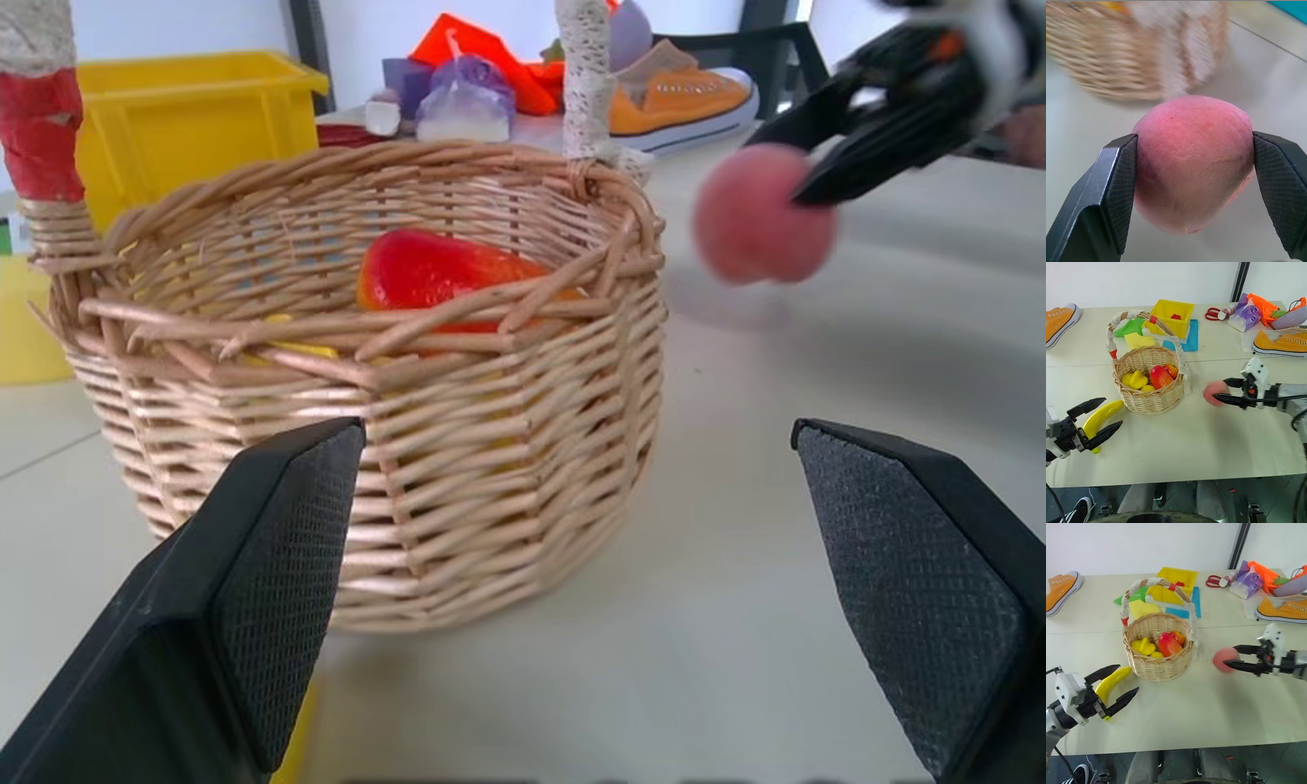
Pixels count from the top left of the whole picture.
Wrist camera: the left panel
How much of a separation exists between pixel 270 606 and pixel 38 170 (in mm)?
148

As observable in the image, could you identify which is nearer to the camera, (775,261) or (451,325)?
(451,325)

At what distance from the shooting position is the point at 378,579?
7.14 inches

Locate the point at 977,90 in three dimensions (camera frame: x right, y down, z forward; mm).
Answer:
(178, -121, 250)

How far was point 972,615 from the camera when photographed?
63 millimetres

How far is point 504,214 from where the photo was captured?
297 millimetres

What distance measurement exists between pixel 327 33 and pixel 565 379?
0.968m

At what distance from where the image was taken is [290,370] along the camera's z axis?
14.7cm

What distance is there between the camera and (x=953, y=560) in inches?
2.60

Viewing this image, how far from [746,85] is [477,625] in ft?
2.357

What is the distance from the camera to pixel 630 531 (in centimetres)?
23.1

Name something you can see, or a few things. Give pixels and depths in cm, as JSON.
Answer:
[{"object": "basket", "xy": [411, 442], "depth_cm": 15.8}]

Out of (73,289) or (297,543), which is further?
(73,289)

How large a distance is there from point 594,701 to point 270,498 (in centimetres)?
14.1

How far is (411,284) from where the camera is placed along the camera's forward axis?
24.4 cm

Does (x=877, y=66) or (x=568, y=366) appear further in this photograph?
(x=877, y=66)

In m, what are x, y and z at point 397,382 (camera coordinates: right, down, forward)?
(-0.028, -0.003, 0.147)

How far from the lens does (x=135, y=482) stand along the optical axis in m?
0.193
